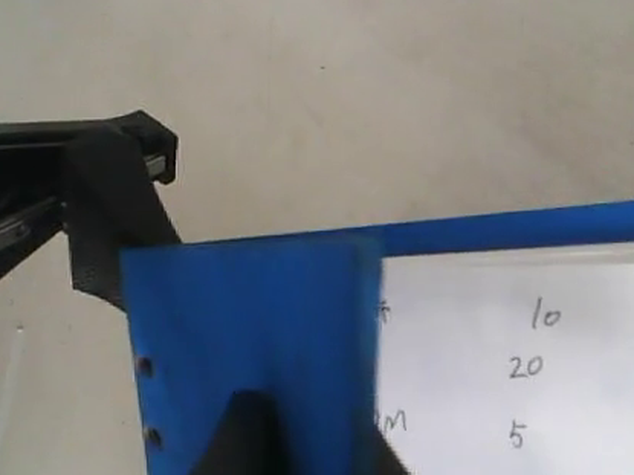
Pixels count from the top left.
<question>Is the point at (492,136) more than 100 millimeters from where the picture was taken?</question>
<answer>Yes</answer>
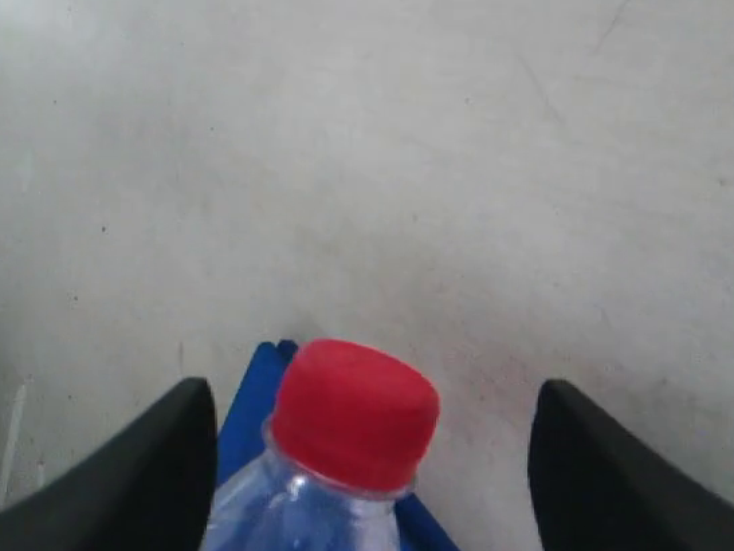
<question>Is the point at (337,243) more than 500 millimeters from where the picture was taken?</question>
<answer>No</answer>
